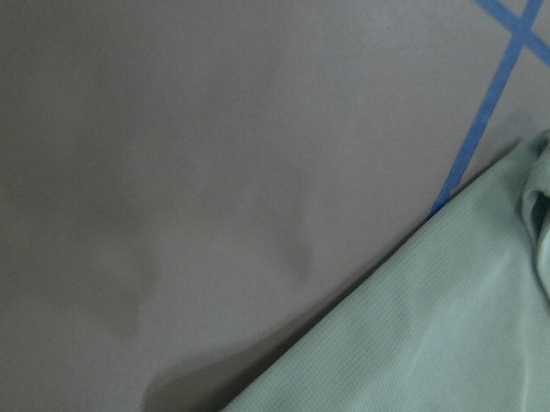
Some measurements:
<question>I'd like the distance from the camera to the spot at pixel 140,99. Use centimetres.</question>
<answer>17.3 centimetres</answer>
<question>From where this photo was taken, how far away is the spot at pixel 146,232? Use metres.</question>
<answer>0.180 metres</answer>
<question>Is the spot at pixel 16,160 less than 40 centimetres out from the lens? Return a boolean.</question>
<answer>true</answer>
